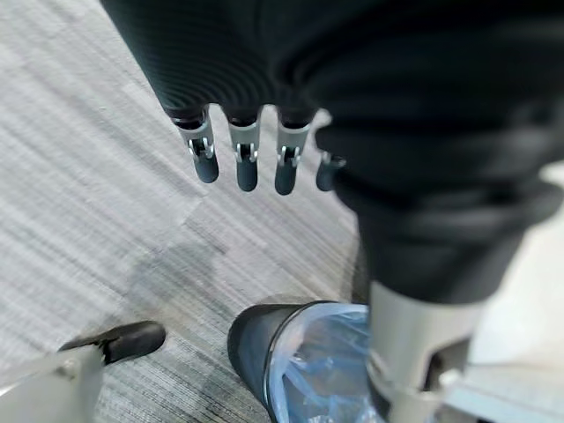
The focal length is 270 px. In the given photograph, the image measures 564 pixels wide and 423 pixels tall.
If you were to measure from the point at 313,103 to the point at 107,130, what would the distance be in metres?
0.621

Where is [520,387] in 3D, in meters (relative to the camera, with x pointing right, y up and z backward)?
(0.319, -0.220, -0.376)

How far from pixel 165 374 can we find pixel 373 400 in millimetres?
556

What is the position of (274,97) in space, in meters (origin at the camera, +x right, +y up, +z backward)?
(-0.004, 0.039, -0.082)

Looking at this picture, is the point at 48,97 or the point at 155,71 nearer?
the point at 155,71

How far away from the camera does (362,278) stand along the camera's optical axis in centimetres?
71.8

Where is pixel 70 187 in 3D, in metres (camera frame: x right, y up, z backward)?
(-0.402, 0.074, -0.510)

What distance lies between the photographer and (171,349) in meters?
0.528

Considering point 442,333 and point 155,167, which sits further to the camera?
point 155,167

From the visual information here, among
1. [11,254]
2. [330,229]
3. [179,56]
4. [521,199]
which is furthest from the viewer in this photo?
[330,229]

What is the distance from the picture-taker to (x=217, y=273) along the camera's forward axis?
578 millimetres

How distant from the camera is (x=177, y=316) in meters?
0.540

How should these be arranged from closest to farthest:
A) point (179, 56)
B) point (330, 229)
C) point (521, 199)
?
1. point (521, 199)
2. point (179, 56)
3. point (330, 229)

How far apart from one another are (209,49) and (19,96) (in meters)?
0.678

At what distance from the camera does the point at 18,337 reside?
450 mm

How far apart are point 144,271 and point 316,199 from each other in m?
0.419

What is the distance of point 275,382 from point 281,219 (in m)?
0.357

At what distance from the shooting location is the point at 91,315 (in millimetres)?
491

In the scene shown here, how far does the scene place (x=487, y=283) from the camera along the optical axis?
54 millimetres

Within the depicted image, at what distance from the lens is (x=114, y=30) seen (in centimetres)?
58.0

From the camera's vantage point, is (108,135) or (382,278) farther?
(108,135)

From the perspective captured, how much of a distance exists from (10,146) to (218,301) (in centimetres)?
46.7

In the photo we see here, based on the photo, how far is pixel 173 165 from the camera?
580 millimetres
